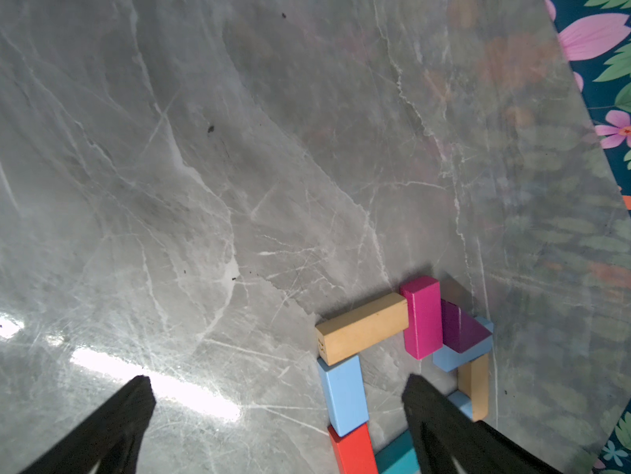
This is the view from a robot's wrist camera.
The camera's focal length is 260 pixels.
<question>Answer this for the image: pixel (x=428, y=79) closer to the camera than pixel (x=223, y=418)? Return JSON.</question>
<answer>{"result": false}</answer>
<question>At what distance from the camera does pixel (x=547, y=122) appear? [millimetres] Return JSON.</question>
<answer>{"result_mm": 286}</answer>
<question>Which of the two, pixel (x=28, y=382) or pixel (x=548, y=454), is further from the camera? Return JSON.</question>
<answer>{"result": "pixel (x=548, y=454)"}</answer>
<question>Along the viewing direction, how far away is pixel (x=97, y=142)? [millimetres] Return JSON.</question>
<answer>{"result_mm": 120}</answer>
<question>What's the depth of pixel (x=432, y=112) in this frame? [millimetres] Return JSON.</question>
<answer>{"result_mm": 216}</answer>
